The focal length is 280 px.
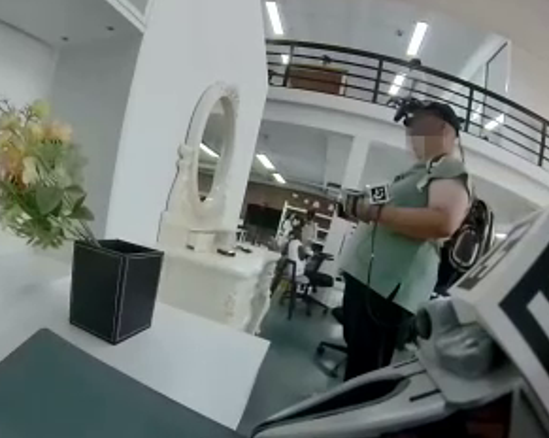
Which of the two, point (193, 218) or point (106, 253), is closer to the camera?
point (106, 253)

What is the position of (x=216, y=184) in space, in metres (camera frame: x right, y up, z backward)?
(-0.357, 0.226, -1.799)

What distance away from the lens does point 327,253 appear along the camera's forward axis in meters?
3.801

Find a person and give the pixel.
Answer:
(404, 255)

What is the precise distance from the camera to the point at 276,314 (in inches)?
127.52

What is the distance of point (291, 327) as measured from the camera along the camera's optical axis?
9.693 feet

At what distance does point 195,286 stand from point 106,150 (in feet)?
2.208

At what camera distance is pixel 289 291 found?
11.259ft

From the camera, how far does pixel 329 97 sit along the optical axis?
163.25 inches

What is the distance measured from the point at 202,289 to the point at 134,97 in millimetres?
733

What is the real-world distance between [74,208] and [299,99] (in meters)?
4.308

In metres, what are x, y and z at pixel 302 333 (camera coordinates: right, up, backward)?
(0.333, -1.180, -2.879)

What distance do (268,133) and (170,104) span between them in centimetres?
384.3

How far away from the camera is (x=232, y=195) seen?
2.064 meters

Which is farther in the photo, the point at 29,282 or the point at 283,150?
the point at 283,150

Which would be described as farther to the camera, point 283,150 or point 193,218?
point 283,150

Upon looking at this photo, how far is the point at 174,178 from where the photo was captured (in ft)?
4.122

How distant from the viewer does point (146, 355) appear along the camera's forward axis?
0.298 metres

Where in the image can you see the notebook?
(38,414)
